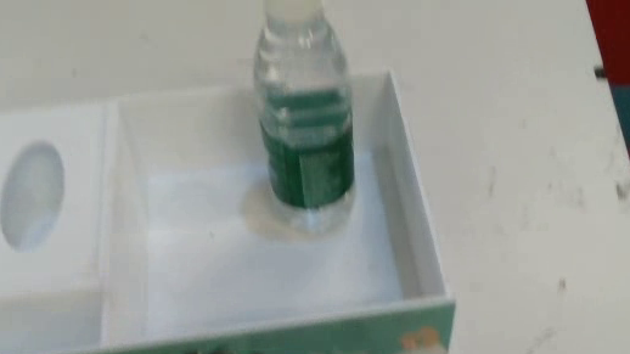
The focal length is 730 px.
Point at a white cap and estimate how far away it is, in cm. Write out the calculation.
Position in the image: (293, 1)
Edge pixels: (264, 1), (321, 1)
Size in pixels = 321 - 264 = 57 px
Real size ≈ 3.0 cm
Depth = focal length × real size / size in pixels = 730 × 3.0 / 57 = 38.4 cm
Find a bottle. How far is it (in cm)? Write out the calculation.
Position in the image: (302, 72)
Edge pixels: (260, 111), (350, 99)
Size in pixels = √((350 - 260)² + (111 - 99)²) = 91 px
Real size ≈ 5.6 cm
Depth = focal length × real size / size in pixels = 730 × 5.6 / 91 = 44.9 cm
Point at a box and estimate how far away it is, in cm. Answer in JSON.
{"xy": [156, 290], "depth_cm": 51.4}
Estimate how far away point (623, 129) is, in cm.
103.9
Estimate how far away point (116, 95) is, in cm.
62.5
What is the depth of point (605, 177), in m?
0.564
